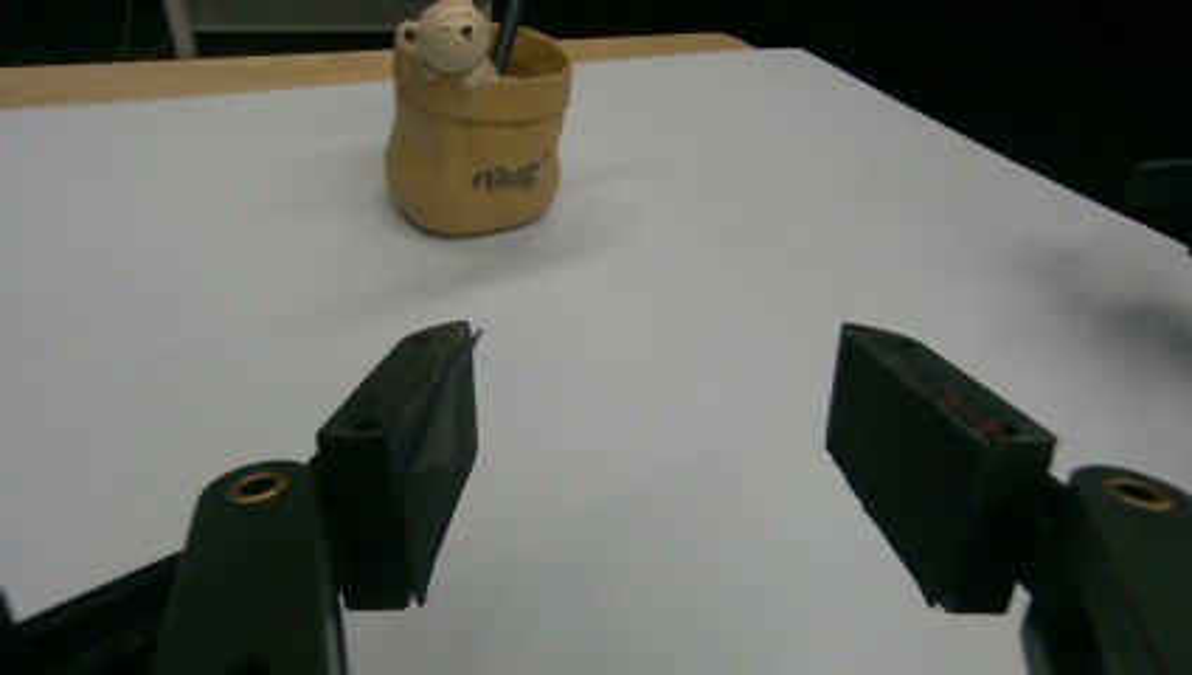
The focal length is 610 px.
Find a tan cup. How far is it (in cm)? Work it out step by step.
Pixel: (473, 139)
Edge pixels: (392, 132), (560, 132)
Size in pixels = 560 - 392 = 168 px
Real size ≈ 7.6 cm
Distance from the camera = focal length * real size / size in pixels = 610 * 7.6 / 168 = 27.6 cm
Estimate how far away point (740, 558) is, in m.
0.20
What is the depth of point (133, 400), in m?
0.19
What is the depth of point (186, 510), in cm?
17.2
